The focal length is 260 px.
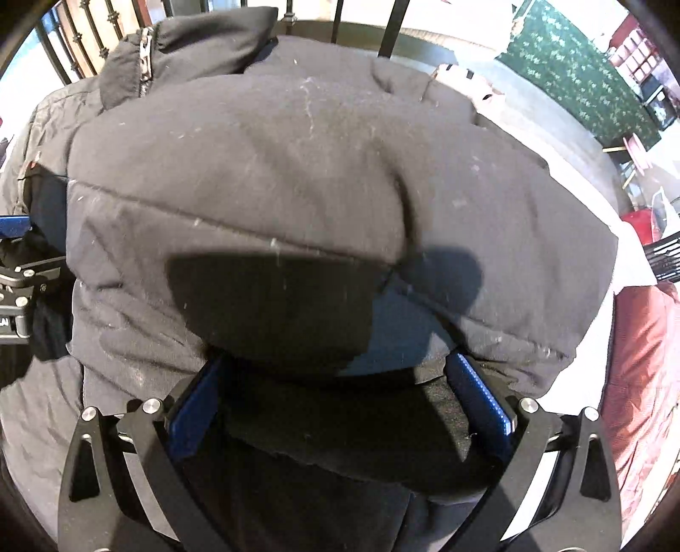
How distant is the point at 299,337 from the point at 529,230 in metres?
0.099

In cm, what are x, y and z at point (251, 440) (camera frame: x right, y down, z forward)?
(-3.6, 6.7, 8.8)

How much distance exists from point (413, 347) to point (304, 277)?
1.89 inches

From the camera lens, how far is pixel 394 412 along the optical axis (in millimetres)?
96

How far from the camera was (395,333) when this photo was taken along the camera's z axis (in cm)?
8.8

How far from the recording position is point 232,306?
8.0 cm

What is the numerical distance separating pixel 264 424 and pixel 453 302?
0.087 metres

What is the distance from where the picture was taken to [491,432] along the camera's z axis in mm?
66

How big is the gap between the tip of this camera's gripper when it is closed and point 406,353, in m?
0.045

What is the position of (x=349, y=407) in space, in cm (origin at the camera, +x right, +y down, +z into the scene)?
(0.5, 5.3, 9.7)

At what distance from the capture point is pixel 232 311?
8.1 centimetres

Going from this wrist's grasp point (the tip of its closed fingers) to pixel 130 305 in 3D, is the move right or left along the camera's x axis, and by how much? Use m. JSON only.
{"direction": "left", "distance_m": 0.095}

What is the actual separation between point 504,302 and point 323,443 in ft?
0.292

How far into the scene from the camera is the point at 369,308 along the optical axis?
0.271 ft

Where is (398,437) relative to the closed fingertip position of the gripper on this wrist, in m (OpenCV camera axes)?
(0.023, 0.030, -0.039)

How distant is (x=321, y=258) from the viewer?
75mm

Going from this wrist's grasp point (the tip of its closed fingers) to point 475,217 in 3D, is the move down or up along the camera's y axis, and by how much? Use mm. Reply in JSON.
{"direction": "up", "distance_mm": 57}

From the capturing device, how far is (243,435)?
89 millimetres

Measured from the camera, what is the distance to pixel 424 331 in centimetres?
9.0

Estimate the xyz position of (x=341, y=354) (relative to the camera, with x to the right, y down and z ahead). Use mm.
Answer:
(1, 27, 88)

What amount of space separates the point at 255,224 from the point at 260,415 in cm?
7.5

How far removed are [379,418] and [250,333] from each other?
6.2cm
